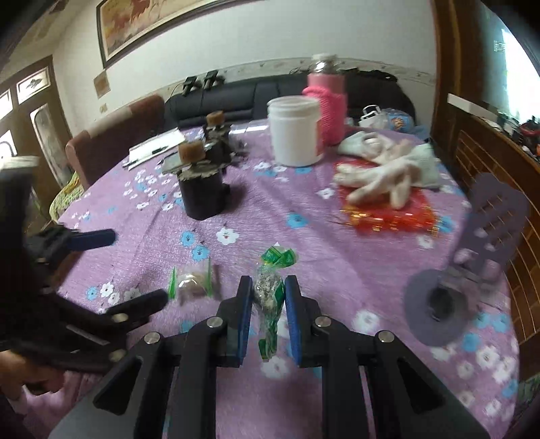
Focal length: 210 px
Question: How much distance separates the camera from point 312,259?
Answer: approx. 185 mm

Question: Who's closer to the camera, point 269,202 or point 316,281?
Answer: point 316,281

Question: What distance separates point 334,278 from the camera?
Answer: approx. 166 mm

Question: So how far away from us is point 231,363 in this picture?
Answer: approx. 65 mm

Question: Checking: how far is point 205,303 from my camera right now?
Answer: approx. 174 mm

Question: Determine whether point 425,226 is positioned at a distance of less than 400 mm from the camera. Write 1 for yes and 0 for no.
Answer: 1

